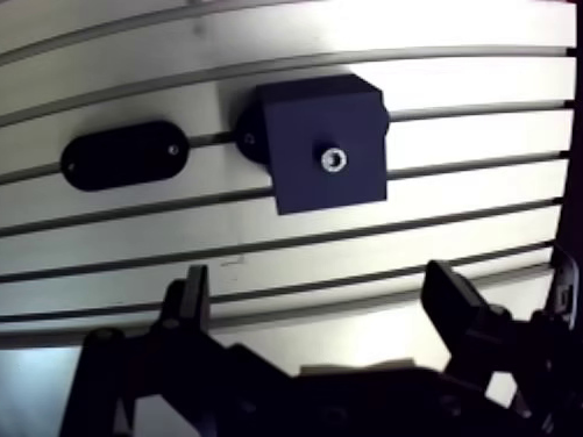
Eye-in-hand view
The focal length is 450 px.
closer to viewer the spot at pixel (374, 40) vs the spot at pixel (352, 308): The spot at pixel (374, 40).
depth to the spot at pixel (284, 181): 11.1 inches.
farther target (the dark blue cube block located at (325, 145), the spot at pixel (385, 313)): The spot at pixel (385, 313).
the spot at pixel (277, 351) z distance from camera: 17.0 inches.
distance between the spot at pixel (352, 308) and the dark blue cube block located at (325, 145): 7.9 inches.
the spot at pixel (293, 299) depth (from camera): 16.3 inches.
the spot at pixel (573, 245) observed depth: 64.1 inches.
